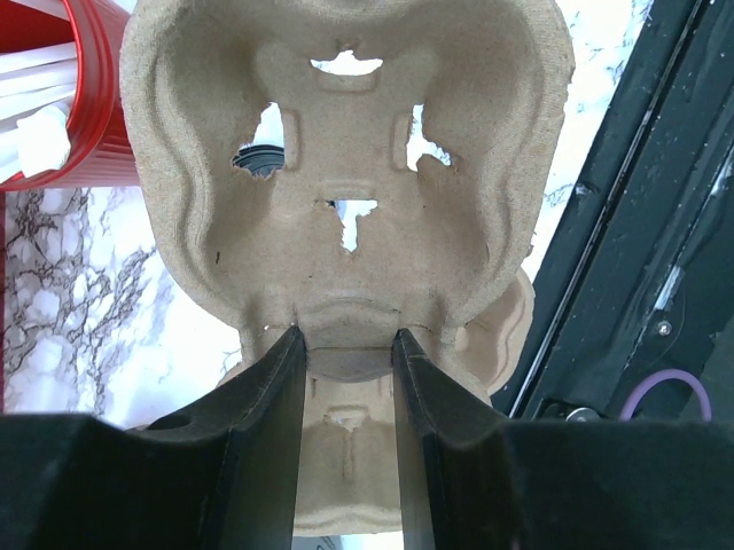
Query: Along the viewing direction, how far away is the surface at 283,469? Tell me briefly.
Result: About 9.8 cm from the camera.
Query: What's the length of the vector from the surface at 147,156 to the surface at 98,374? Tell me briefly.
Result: Roughly 32.8 cm.
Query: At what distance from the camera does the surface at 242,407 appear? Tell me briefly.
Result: The camera is 8.2 cm from the surface at 242,407.
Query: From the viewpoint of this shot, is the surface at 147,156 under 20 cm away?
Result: Yes
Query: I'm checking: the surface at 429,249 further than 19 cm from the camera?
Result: No
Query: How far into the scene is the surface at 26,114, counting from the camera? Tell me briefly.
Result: I'd estimate 21.8 cm.
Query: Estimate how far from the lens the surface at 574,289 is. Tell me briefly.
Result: Close to 35.5 cm.
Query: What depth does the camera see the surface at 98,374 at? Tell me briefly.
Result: About 36.6 cm from the camera.
